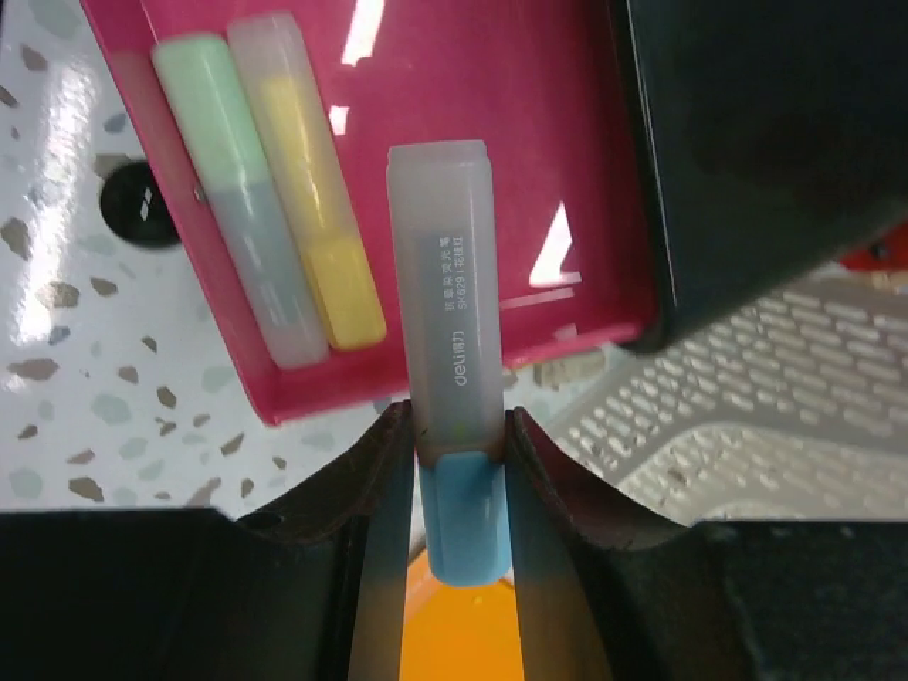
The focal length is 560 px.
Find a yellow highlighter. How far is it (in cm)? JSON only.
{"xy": [266, 43], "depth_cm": 17.6}
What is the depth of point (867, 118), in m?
0.199
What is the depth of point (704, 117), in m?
0.172
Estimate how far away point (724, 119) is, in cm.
17.5
